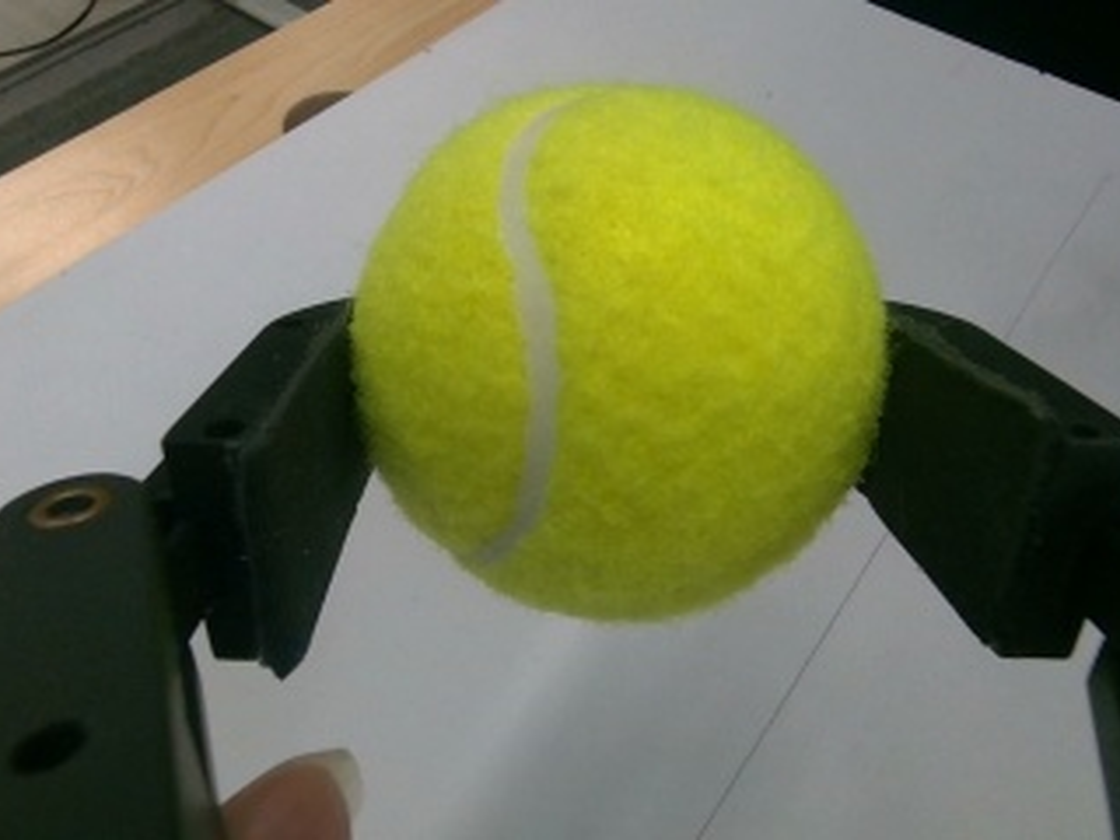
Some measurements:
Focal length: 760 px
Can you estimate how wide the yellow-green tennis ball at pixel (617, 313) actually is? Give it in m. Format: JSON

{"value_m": 0.067}

